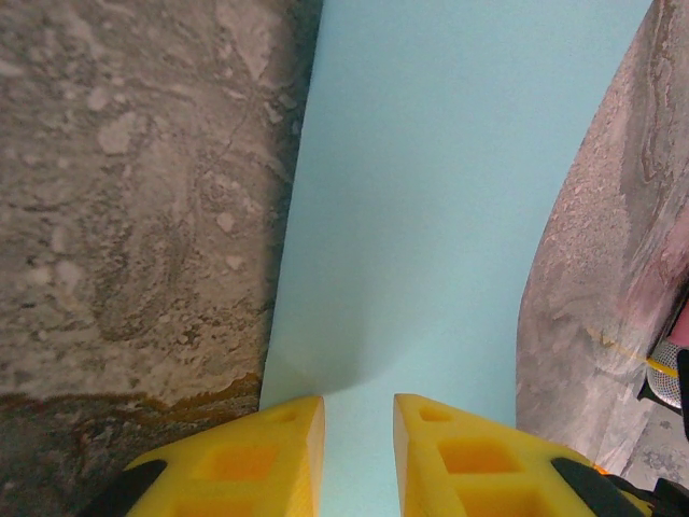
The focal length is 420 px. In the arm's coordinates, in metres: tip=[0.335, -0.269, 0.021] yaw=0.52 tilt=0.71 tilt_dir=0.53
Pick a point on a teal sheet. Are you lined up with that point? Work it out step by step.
Teal sheet: pixel (450, 110)
Going straight down, the gripper lands at: (340, 404)
Gap right in the picture ≈ 0.029 m
Gap up in the picture ≈ 0.061 m
Picture right, in the arm's axes = (cos(yaw), sin(yaw)) = (cos(0.52), sin(0.52)) = (0.868, 0.497)
Picture up, in the arm's axes = (-sin(yaw), cos(yaw)) = (-0.497, 0.868)
Move = gap right × picture right + gap up × picture up = 0.029 × (0.868, 0.497) + 0.061 × (-0.497, 0.868) = (-0.005, 0.067) m
Goal = tip + move = (0.335, -0.269) + (-0.005, 0.067) = (0.330, -0.202) m
Distance to move = √((-0.005)² + 0.067²) = 0.067 m
Lined up (within 0.02 m)? 0.067 ≥ 0.02, so no
